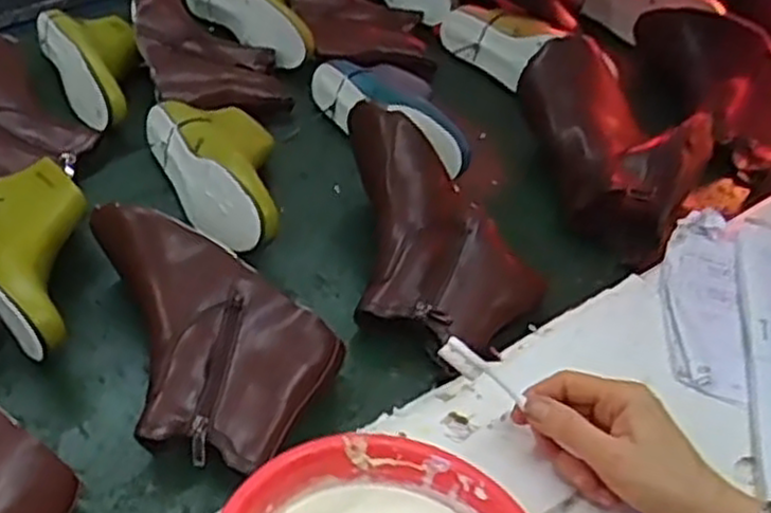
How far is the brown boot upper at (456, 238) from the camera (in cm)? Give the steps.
Edge pixels: (354, 107), (526, 315)
Physical size ~ 23.3 cm
Apparent size = sqrt((526 - 354)**2 + (315 - 107)**2) = 270 px
Focal length ~ 800 px
Depth = focal length * physical size / apparent size = 800 * 23.3 / 270 = 69.0 cm
